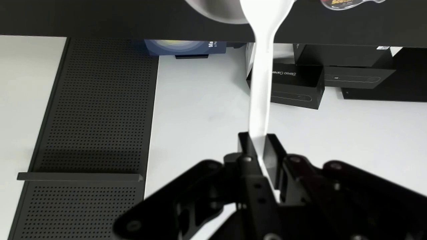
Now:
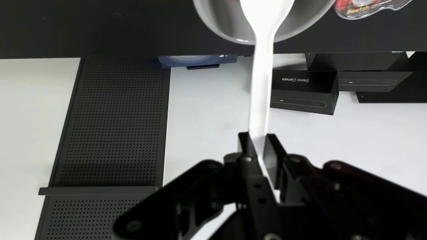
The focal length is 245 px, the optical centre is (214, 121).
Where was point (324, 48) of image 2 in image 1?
[310, 39]
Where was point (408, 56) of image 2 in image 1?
[392, 54]
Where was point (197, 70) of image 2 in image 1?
[186, 60]
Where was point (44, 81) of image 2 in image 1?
[26, 63]
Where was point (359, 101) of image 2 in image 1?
[344, 97]
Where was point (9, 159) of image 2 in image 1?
out of view
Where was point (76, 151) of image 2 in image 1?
[58, 137]
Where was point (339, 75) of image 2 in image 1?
[326, 70]
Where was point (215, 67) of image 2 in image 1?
[204, 57]
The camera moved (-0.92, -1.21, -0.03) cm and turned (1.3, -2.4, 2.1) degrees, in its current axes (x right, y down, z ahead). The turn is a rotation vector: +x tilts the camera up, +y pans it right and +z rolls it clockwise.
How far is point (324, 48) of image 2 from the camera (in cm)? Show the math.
In image 1: (310, 39)
Lens distortion: small
Corrected for the turn = (310, 39) rotated by (-1.3, 2.4, -2.1) degrees = (318, 40)
Disparity in y = 40 − 48 = -8 px, too small to triangulate
Depth ≈ 37.1 cm
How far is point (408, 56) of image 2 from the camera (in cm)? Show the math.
In image 1: (392, 54)
Lens distortion: small
Corrected for the turn = (392, 54) rotated by (-1.3, 2.4, -2.1) degrees = (404, 51)
Disparity in y = 51 − 56 = -5 px, too small to triangulate
Depth ≈ 68.8 cm
